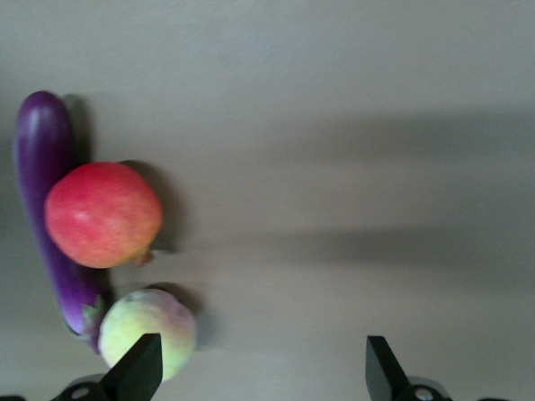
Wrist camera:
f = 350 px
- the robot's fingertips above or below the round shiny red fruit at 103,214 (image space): below
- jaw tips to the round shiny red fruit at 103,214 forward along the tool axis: 3.2 in
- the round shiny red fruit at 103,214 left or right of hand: left
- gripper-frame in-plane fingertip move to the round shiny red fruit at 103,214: left by 4.5 in; up by 2.1 in
